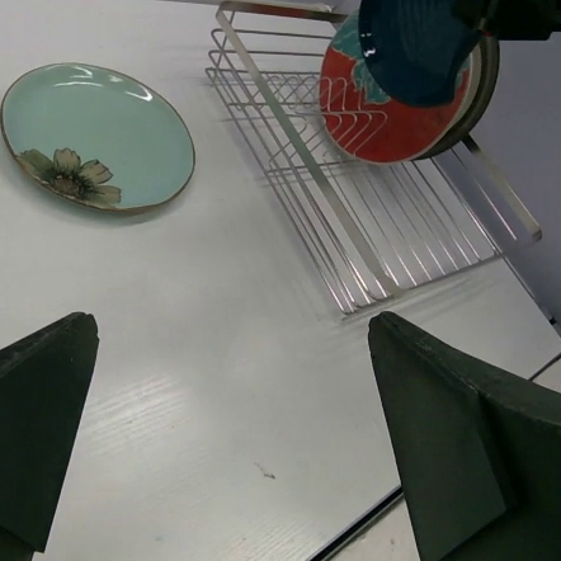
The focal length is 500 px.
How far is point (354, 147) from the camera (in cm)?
67.2
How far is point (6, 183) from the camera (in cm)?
45.6
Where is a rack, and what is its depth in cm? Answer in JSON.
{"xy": [385, 231], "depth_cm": 66.3}
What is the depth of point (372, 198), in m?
0.689
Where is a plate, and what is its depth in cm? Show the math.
Position in the image: (92, 135)
Edges: (1, 105), (193, 169)
Apparent size = √((193 - 1)² + (169 - 105)²) = 202 px
Real size ≈ 19.5 cm
Distance = focal length × real size / apparent size = 500 × 19.5 / 202 = 48.3 cm
